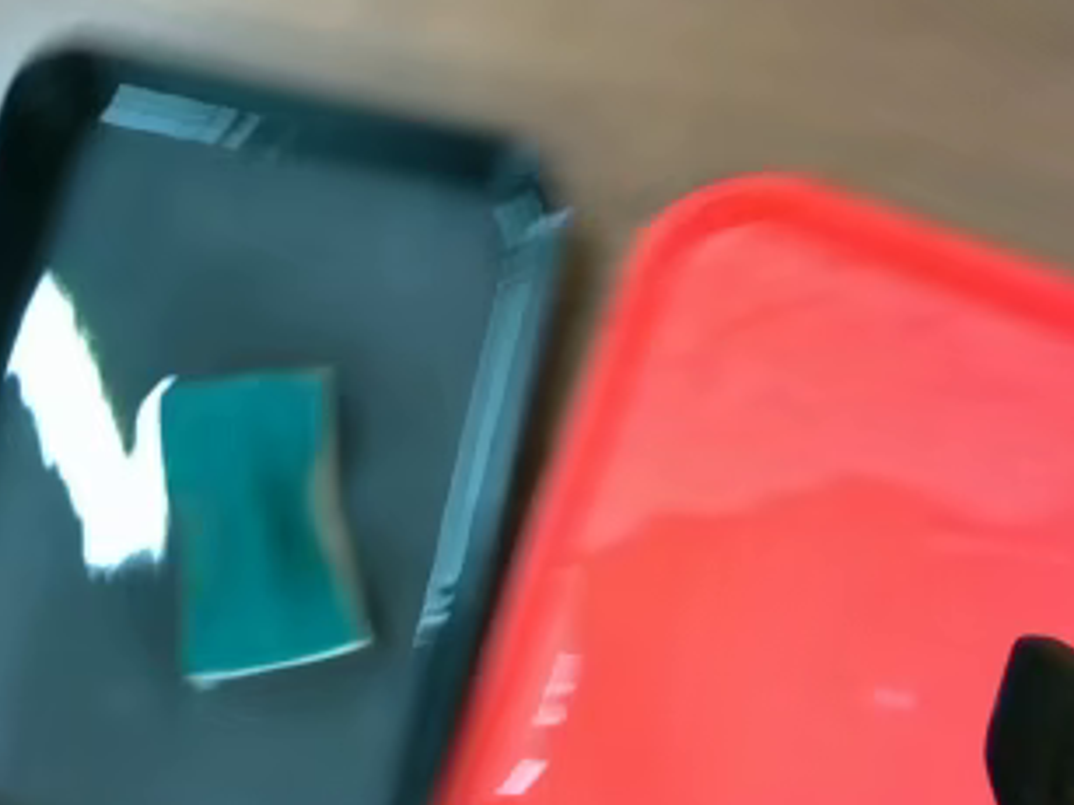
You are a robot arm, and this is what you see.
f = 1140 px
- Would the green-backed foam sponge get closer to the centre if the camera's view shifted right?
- No.
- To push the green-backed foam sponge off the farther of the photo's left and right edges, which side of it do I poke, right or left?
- Left.
